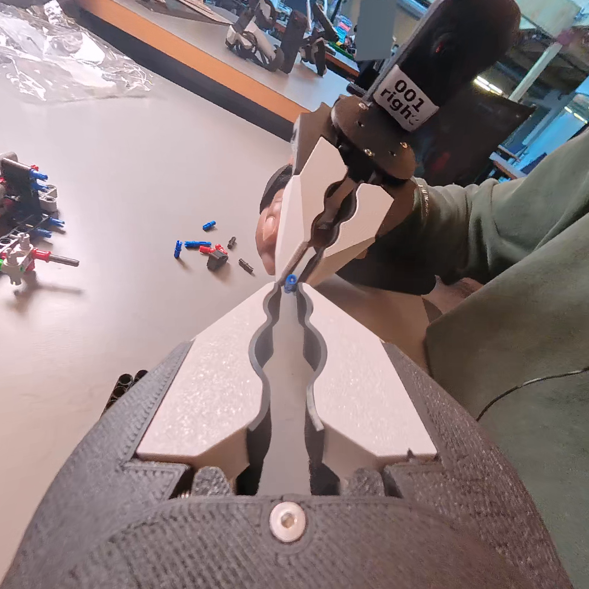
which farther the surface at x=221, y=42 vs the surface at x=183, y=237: The surface at x=221, y=42.
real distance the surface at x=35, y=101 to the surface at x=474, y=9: 0.416 m.
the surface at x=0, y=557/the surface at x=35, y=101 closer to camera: The surface at x=0, y=557.
